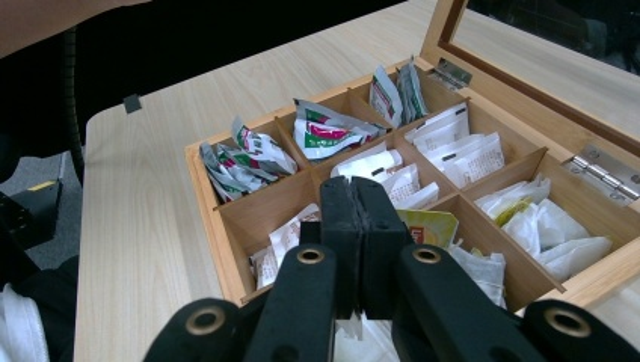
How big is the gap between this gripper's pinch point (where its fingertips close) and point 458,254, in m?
0.105

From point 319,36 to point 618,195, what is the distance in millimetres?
454

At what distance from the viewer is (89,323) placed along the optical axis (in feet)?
0.842

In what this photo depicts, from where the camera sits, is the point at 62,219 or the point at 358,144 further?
the point at 62,219

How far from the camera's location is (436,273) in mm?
64

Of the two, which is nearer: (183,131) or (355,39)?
(183,131)

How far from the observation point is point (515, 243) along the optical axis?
0.173 meters

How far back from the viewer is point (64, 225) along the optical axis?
49.22 inches

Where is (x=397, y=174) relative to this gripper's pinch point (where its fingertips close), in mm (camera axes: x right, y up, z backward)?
(45, 13, -113)

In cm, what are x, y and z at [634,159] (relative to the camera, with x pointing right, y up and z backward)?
(17.8, 1.3, -18.3)

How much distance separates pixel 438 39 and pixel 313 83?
7.48 inches

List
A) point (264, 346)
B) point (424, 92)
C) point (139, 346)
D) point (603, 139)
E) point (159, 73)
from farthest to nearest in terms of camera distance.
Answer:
point (159, 73) → point (424, 92) → point (139, 346) → point (603, 139) → point (264, 346)

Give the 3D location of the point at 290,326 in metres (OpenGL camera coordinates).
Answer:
(-0.004, -0.023, -0.052)

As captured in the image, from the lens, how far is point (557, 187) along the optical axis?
0.211m

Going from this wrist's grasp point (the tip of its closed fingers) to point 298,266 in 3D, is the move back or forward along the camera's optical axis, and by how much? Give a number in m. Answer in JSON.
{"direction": "back", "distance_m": 0.045}

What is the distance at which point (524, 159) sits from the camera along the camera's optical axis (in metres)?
0.209

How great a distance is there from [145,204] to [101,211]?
47 millimetres

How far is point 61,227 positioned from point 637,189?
159.1 centimetres

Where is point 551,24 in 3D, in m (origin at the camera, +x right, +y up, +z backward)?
(1.040, 0.701, -1.449)

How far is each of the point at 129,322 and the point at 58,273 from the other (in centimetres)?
17.2

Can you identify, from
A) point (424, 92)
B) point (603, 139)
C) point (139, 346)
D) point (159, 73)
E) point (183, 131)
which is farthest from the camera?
point (159, 73)

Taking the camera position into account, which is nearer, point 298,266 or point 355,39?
point 298,266

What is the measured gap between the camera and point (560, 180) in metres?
0.208

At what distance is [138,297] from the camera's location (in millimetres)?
266

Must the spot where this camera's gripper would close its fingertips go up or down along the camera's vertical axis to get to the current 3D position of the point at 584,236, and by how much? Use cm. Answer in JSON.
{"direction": "down", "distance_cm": 2.5}

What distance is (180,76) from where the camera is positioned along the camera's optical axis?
3.140 feet

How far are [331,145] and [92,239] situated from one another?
0.819ft
